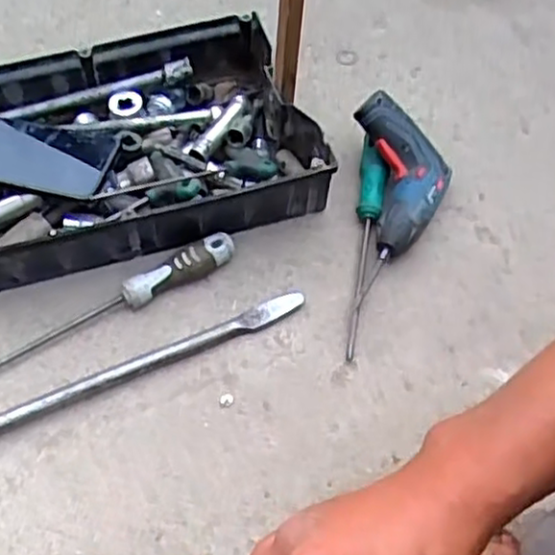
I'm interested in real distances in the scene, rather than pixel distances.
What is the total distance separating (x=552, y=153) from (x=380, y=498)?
0.471 metres

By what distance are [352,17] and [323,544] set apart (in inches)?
23.95

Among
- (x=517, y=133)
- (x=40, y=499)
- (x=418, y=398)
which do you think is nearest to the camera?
(x=40, y=499)

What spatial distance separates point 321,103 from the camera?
2.524 feet

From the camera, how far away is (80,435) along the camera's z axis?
600mm

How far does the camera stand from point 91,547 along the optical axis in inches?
21.97

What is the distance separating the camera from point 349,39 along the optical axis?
2.584ft

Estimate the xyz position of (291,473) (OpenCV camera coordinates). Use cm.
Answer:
(1.0, 15.4, 59.7)

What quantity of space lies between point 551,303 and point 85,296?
1.372 ft

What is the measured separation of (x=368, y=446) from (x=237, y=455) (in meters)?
0.105

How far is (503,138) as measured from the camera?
2.463ft

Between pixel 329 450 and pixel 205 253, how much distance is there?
19.7 centimetres

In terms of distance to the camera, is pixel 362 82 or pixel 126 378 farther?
pixel 362 82

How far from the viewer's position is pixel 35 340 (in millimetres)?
628

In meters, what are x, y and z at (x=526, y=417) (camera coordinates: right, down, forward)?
(0.123, 0.069, 0.386)

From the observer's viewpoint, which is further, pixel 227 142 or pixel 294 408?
pixel 227 142

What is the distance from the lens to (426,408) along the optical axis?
633 mm

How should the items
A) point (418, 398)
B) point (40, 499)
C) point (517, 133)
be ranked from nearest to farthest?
point (40, 499) < point (418, 398) < point (517, 133)

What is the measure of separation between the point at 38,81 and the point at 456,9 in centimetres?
46.5

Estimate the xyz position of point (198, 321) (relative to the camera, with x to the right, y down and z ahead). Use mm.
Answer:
(-71, 38, 654)

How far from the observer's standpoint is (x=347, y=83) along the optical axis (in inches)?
30.64

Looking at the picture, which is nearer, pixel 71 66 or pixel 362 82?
pixel 71 66

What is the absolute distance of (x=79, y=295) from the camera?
0.652 metres
